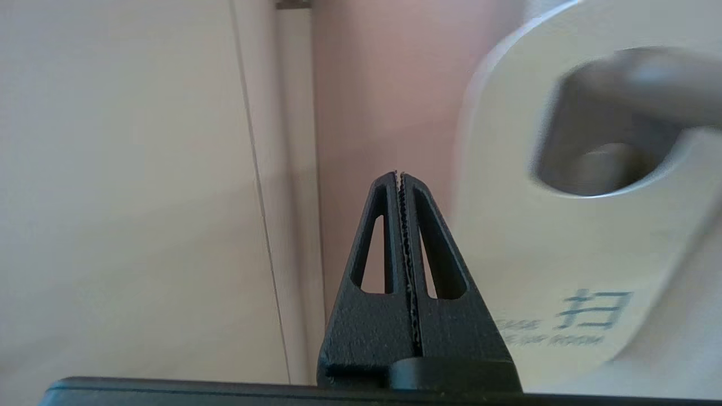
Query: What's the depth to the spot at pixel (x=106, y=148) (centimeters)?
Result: 35.5 cm
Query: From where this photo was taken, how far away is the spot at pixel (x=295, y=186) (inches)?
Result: 21.8 in
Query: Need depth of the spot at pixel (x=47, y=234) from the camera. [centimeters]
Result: 36.0 cm
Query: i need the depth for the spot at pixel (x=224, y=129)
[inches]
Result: 16.4 in
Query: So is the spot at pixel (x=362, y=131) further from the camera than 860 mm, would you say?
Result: Nope
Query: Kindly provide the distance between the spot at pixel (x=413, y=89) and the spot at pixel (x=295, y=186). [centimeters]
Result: 27.2 cm
